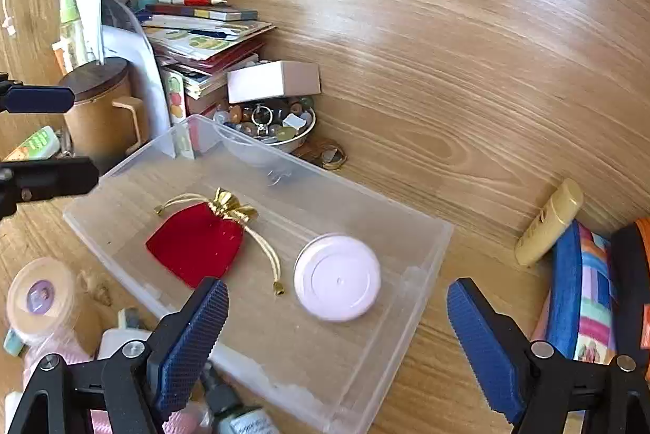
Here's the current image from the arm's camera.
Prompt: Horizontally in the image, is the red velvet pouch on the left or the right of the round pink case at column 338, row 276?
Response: Left.

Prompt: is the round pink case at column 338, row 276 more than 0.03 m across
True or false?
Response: True.

